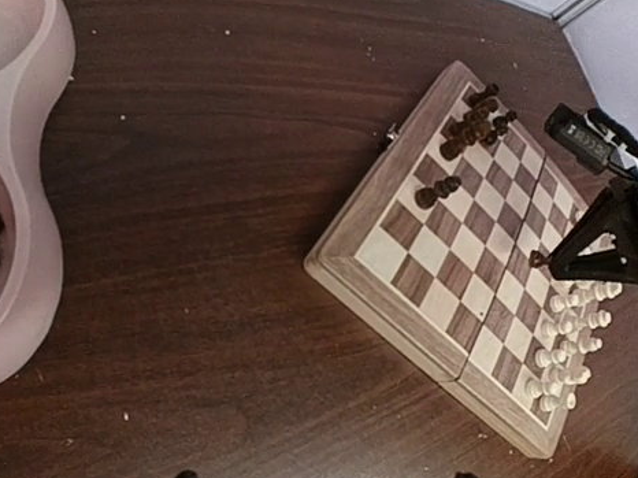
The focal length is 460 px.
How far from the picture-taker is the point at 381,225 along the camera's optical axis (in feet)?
1.102

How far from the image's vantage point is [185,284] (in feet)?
0.941

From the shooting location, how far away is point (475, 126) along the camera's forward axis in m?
0.352

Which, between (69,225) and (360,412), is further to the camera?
(360,412)

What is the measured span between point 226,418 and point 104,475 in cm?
8.6

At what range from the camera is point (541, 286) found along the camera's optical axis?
0.398 m

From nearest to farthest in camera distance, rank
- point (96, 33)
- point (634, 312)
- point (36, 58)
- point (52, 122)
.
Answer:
point (36, 58) < point (52, 122) < point (96, 33) < point (634, 312)

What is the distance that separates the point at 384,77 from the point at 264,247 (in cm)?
21.5

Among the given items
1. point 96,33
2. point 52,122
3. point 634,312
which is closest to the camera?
point 52,122

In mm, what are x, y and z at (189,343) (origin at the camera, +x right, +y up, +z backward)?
(-82, -65, -277)

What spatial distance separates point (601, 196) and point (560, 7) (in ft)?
1.888

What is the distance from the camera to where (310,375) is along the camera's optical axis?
30.4 cm

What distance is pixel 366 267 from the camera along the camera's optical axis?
320 millimetres

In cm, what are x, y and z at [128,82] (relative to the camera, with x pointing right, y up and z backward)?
(-14.1, 11.6, -30.9)

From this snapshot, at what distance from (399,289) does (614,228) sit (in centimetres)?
16.5

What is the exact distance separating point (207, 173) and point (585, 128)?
0.877 feet

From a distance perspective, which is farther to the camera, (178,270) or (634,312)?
(634,312)

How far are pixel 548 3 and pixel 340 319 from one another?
703 mm

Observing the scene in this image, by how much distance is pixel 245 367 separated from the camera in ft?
0.943

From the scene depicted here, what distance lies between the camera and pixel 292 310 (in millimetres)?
314

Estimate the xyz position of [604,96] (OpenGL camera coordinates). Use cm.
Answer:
(50.6, 25.8, -68.7)

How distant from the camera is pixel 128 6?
1.074 feet
